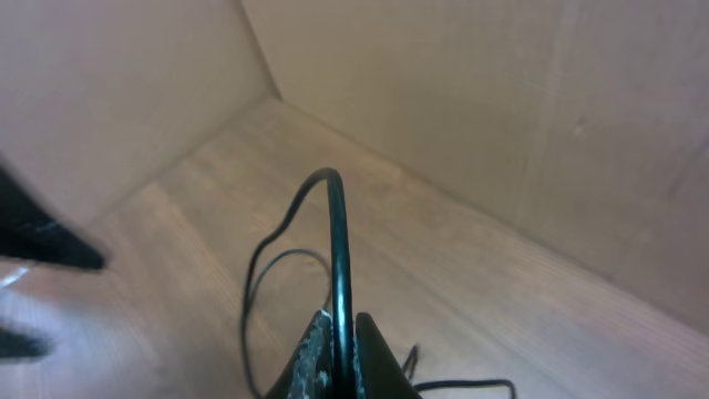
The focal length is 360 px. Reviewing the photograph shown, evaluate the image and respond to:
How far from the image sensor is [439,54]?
0.463 metres

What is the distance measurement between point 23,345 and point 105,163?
0.798m

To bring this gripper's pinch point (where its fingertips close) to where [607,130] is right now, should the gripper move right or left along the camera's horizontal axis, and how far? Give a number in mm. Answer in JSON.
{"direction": "right", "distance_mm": 261}

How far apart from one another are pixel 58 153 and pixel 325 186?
1.815ft

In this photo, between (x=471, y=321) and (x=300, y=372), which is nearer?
(x=300, y=372)

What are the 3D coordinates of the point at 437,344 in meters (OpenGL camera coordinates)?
(0.118, -0.201, -0.491)

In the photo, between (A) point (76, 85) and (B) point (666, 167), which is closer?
(B) point (666, 167)

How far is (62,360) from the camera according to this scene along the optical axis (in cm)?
61.8

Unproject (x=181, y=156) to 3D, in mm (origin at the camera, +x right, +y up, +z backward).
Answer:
(-437, 105, -920)

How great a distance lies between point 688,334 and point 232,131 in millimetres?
947

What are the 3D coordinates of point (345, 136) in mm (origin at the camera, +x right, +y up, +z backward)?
(-14, 138, -819)

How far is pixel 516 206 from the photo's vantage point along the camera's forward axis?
21.24 inches

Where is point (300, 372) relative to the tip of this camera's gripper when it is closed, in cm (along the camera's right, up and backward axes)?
(-0.8, 0.5, 3.4)

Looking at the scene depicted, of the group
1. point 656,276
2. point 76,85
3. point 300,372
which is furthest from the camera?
point 76,85

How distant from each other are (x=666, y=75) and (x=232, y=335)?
2.035ft

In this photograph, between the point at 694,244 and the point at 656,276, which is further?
the point at 656,276

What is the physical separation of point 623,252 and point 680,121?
0.198 meters

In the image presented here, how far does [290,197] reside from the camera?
2.411ft

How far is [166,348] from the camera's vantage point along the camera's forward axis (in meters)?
0.585

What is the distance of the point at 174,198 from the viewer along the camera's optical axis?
0.823 m

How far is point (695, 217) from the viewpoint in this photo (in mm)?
354

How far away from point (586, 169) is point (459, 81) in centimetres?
18.4

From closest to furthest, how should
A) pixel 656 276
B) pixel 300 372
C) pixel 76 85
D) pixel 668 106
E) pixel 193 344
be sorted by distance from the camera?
pixel 300 372 < pixel 668 106 < pixel 656 276 < pixel 193 344 < pixel 76 85

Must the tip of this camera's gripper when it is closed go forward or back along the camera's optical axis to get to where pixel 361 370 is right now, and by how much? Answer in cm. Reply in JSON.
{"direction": "back", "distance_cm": 3.0}

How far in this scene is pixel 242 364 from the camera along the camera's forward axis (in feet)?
1.765

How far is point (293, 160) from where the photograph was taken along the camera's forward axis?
2.664 feet

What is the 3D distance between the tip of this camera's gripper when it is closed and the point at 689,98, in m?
0.363
